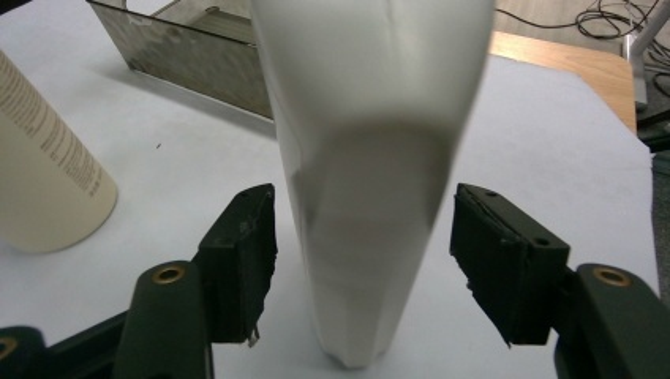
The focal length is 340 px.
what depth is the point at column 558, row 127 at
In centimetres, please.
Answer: 30.9cm.
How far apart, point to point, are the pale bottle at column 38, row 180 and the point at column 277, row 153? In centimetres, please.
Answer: 16.2cm.
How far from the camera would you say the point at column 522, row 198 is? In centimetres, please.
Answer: 26.5cm.
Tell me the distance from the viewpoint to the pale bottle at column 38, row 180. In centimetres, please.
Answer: 21.0cm.
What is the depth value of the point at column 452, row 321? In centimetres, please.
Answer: 21.3cm.
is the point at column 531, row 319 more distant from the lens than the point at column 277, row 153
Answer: No.
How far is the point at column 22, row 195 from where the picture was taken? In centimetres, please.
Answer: 20.8cm.
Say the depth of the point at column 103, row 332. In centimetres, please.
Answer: 6.4cm.
